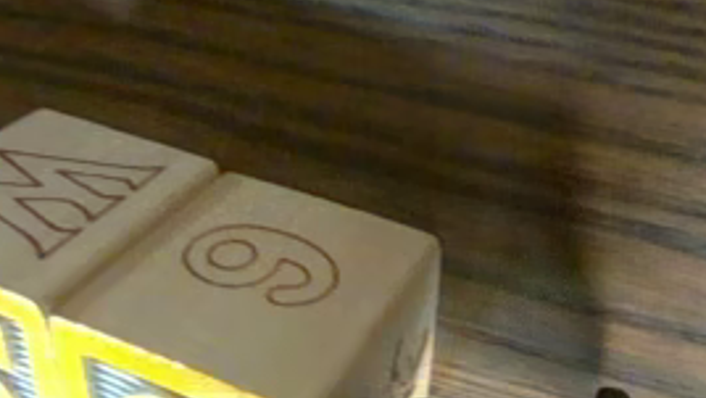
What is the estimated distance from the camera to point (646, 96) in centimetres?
7.9

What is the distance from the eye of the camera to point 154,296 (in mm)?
92

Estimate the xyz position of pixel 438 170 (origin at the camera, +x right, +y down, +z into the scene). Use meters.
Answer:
(0.010, -0.003, 0.096)

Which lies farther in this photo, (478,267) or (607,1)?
(478,267)

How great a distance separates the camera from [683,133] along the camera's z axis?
79mm

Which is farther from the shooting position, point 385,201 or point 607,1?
point 385,201

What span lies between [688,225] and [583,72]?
0.019 metres

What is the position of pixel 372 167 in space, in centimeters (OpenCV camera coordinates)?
(0.3, -0.4, 10.0)

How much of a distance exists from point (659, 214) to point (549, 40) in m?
0.021

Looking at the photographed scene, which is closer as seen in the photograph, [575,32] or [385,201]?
[575,32]

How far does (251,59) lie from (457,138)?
0.026m

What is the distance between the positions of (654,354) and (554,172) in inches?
0.97

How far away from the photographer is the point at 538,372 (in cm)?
10.4

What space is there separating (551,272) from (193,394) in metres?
0.040

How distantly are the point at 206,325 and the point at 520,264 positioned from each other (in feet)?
0.114

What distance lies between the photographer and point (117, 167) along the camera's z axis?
0.360ft

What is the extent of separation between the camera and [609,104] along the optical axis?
0.082m

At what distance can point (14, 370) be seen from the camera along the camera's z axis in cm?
9.8

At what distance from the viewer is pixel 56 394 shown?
3.80 inches

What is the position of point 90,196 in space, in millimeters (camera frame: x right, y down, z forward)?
(-30, -1, 104)

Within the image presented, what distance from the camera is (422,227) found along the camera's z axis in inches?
3.98
